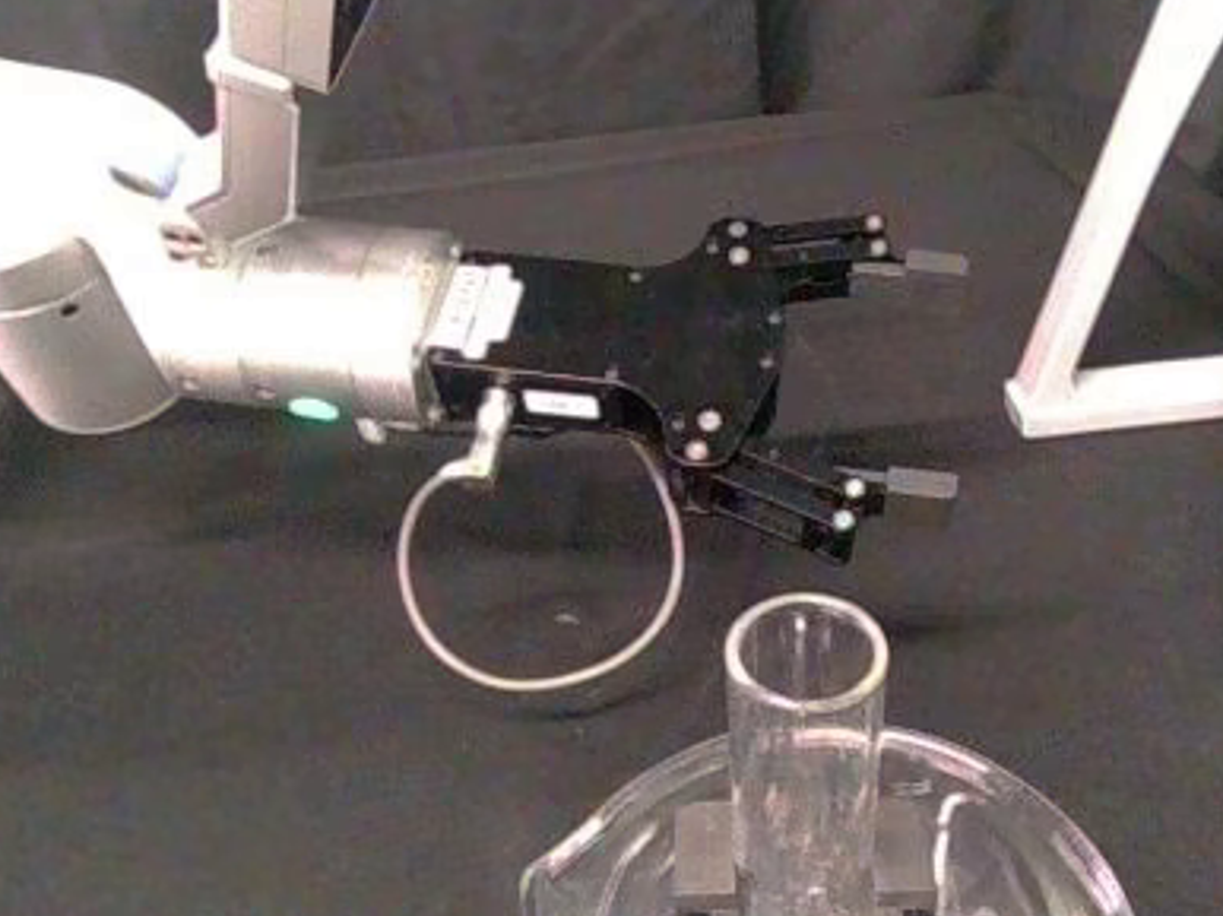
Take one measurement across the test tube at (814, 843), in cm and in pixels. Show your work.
True size: about 1.6 cm
Opposite edges: (733, 843), (872, 843)
Size in pixels = 872 - 733 = 139 px
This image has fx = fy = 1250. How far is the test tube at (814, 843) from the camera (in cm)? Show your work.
Distance = focal length * true size / size in pixels = 1250 * 1.6 / 139 = 14.4 cm
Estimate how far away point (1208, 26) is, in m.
0.405
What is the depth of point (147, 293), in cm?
34.6
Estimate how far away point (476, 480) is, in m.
0.346
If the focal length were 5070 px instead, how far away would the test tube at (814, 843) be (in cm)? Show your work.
Distance = focal length * true size / size in pixels = 5070 * 1.6 / 139 = 58.4 cm
